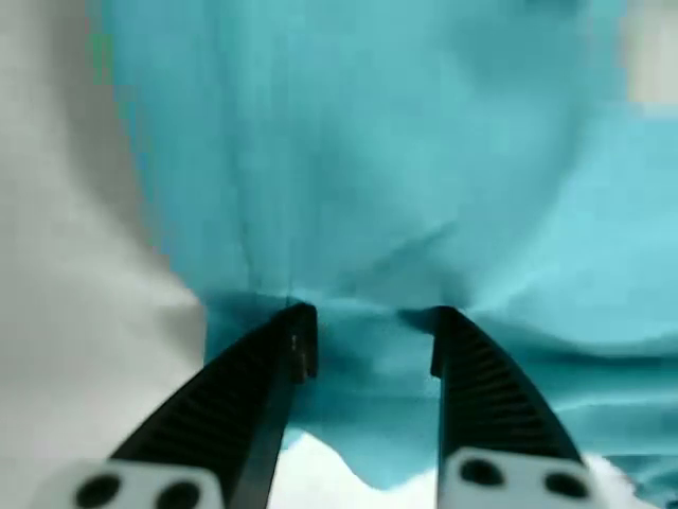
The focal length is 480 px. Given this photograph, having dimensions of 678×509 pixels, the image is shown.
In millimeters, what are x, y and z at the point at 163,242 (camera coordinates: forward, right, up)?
(112, -41, 3)

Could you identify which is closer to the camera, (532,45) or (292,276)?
(532,45)

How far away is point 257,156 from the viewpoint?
0.342ft

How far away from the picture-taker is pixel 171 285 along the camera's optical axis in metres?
0.120

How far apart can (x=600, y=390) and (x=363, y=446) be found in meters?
0.074

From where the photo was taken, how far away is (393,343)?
13.7 cm

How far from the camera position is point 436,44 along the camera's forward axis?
90 millimetres

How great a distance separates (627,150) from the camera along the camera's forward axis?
10.4cm

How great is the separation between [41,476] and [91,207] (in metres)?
0.119

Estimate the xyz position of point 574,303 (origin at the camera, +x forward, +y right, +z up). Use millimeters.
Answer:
(129, 64, -13)

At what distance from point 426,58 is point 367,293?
61 mm

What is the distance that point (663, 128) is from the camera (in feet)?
0.329

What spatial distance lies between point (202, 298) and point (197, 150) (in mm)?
41

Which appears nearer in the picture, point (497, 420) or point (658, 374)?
point (497, 420)

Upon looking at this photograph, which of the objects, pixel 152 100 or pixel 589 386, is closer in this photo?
pixel 152 100

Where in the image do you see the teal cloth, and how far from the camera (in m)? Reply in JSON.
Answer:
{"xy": [360, 159], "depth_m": 0.106}

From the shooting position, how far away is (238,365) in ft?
0.349

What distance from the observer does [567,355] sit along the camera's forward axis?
5.53 inches
